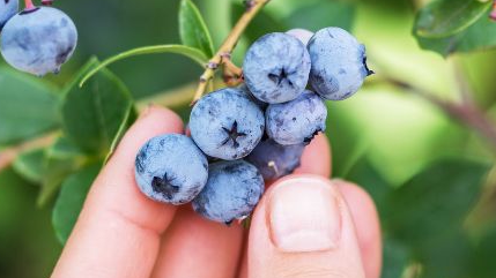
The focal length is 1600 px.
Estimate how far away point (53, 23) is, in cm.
30.1
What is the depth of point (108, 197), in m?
0.340
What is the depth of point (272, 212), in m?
0.328
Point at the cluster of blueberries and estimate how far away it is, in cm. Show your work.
Location: (253, 124)
Edges: (161, 202), (353, 38)
Apparent size = √((353 − 161)² + (202 − 38)²) = 253 px
Physical size ≈ 5.0 cm
Depth = focal length × physical size / apparent size = 1600 × 5.0 / 253 = 31.6 cm
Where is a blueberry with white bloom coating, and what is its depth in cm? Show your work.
Location: (38, 40)
Edges: (1, 51), (76, 29)
Apparent size = √((76 − 1)² + (51 − 29)²) = 78 px
Physical size ≈ 1.5 cm
Depth = focal length × physical size / apparent size = 1600 × 1.5 / 78 = 30.8 cm
